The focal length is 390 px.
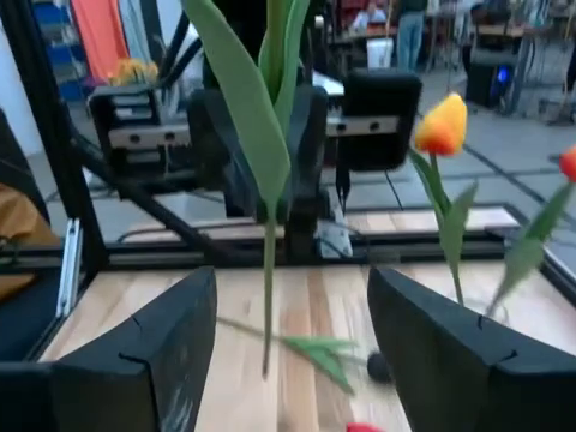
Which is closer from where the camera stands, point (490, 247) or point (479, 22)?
point (490, 247)

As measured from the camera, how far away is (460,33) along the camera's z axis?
5120 millimetres

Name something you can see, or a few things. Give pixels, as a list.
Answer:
- stem [267, 299]

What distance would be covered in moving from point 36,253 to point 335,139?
700 millimetres

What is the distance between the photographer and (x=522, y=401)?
0.055 meters

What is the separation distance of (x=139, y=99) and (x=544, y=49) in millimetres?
5572

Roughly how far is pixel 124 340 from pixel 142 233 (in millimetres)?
755

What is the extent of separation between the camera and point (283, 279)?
25.16 inches

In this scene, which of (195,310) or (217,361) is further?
(217,361)

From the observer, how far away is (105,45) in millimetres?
3857

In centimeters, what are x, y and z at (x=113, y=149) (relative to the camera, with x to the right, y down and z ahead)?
(-10.5, -4.0, 22.4)

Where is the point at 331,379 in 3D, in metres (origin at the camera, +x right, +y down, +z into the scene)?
(0.051, 0.194, 0.464)

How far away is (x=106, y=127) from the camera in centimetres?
21.7

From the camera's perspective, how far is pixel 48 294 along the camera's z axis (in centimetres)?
106.9

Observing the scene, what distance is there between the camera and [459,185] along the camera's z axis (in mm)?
3041

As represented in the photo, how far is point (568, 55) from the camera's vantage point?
448.3 centimetres

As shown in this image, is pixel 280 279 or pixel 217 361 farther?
pixel 280 279

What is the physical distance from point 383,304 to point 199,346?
0.148ft
